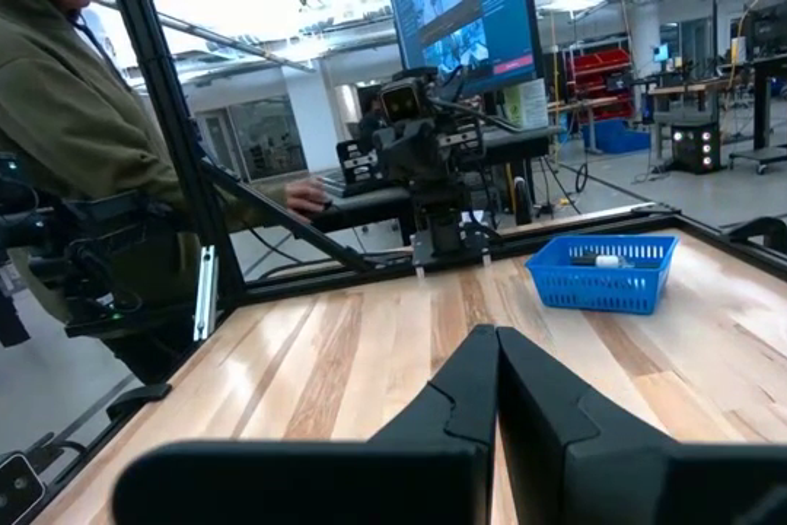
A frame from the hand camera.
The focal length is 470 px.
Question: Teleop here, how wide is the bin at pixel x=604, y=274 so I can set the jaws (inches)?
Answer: 5.6 inches.

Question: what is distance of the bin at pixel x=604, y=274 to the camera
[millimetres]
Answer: 504 millimetres.

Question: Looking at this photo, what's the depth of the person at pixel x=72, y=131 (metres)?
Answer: 0.693 metres.

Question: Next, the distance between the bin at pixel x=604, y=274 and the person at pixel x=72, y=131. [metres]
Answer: 0.779 metres.

